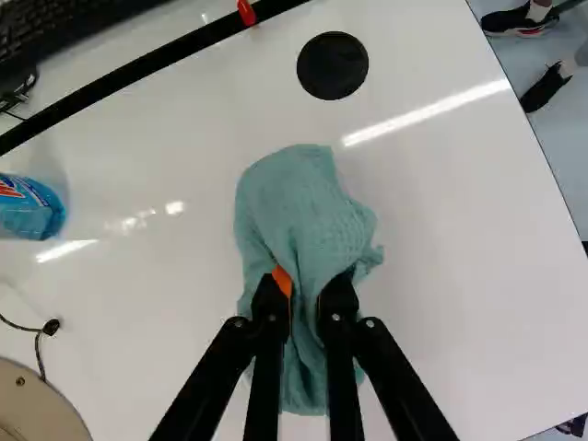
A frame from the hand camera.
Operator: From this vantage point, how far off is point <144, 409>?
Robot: 28.1 centimetres
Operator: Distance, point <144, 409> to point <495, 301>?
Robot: 46.2 centimetres
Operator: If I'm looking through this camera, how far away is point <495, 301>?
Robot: 24.1 centimetres
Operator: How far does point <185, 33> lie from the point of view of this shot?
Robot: 31.0 centimetres
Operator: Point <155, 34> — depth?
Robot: 31.5 centimetres
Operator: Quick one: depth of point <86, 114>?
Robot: 32.4 centimetres
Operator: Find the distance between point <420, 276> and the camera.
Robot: 25.4 centimetres
